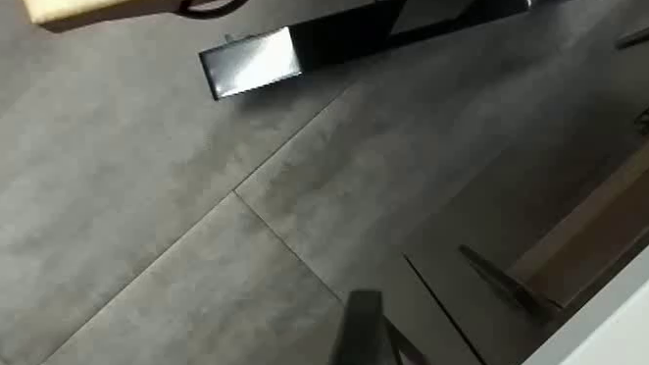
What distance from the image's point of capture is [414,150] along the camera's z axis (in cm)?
130.9

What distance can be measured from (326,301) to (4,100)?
0.638m

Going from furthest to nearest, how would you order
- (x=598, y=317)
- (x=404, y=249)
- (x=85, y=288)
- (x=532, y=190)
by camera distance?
(x=85, y=288) → (x=404, y=249) → (x=532, y=190) → (x=598, y=317)

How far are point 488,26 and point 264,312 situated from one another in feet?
2.168

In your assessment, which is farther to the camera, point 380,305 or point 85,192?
point 85,192

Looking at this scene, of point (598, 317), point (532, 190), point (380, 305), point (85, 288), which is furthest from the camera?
point (85, 288)

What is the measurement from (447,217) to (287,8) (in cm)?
45.8

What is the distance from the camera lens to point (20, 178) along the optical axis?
4.347ft

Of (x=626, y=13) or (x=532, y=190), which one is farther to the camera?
(x=626, y=13)

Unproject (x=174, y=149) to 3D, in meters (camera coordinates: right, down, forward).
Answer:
(-0.254, -0.055, 1.317)

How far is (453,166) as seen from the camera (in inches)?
51.47

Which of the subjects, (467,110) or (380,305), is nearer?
(380,305)

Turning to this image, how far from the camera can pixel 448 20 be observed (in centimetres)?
123.4

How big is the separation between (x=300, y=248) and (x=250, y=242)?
3.48 inches

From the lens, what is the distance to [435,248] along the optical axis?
1056 millimetres

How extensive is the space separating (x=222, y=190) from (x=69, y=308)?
1.092 ft

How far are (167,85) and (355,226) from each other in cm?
40.4

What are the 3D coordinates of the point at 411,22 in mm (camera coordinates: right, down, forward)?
(133, -242, 1096)

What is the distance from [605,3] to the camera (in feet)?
4.235

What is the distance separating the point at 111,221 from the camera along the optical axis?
132.4cm

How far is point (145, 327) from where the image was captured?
1.331 metres

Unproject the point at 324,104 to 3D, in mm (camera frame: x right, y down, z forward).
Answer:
(2, -138, 1310)

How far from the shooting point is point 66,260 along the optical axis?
1328 millimetres
